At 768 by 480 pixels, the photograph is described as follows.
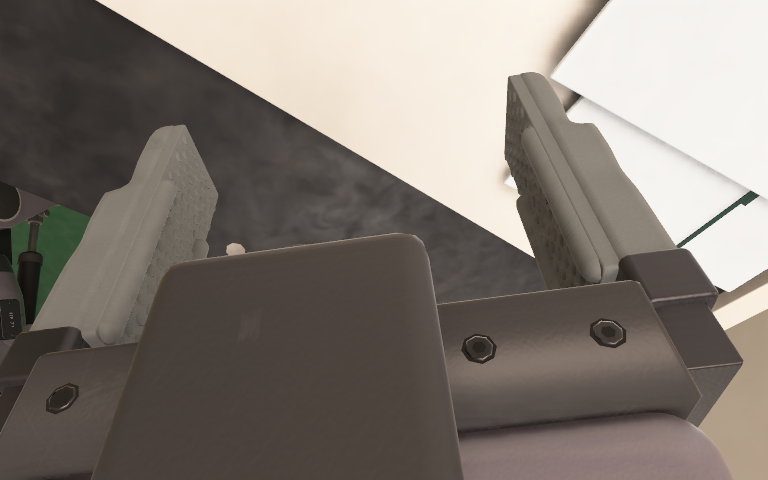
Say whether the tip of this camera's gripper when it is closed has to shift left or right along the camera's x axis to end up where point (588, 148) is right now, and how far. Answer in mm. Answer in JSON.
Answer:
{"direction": "right", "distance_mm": 56}

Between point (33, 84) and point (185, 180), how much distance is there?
311mm

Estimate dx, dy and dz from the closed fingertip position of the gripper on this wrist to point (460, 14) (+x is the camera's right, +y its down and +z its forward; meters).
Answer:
(0.060, -0.117, 0.172)

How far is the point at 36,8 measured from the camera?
325 mm

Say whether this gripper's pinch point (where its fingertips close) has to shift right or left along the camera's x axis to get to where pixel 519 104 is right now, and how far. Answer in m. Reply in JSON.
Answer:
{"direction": "right", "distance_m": 0.046}

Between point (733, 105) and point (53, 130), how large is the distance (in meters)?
0.515

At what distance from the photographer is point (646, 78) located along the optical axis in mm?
345

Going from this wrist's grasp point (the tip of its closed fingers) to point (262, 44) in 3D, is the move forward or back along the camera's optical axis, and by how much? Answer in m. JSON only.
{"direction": "forward", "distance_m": 0.179}

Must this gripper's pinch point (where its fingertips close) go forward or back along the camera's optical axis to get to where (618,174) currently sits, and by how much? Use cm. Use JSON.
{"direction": "back", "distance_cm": 4.9}

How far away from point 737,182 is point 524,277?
0.211 meters

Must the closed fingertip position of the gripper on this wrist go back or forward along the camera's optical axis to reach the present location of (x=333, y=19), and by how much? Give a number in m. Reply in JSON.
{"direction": "forward", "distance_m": 0.170}

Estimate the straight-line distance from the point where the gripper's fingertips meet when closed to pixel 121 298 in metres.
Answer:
0.081

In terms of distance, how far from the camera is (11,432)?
0.230ft

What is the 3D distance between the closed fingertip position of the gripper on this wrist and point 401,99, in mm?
227

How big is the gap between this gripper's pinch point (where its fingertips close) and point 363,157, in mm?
252

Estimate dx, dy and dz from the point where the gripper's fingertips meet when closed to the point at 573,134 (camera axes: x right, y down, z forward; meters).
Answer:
(0.054, 0.007, -0.038)

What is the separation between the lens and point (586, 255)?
93mm

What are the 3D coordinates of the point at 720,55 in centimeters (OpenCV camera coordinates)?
(22.7, -12.5, 33.6)

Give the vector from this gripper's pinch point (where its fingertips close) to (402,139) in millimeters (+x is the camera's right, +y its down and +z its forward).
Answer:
(25, -48, 238)

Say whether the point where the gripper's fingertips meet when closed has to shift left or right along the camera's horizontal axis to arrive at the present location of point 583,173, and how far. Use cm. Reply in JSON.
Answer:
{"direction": "right", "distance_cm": 5.3}
